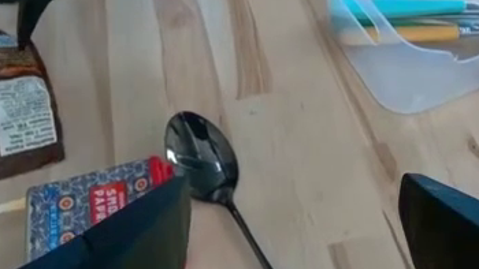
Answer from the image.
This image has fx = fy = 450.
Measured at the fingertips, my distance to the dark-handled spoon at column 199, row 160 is 200 mm.
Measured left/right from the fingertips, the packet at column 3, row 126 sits 204 mm to the left.
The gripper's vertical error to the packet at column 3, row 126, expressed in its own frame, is 62 mm down.
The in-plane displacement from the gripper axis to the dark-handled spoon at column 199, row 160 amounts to 54 mm to the left and 73 mm down.
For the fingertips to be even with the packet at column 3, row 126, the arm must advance 212 mm.
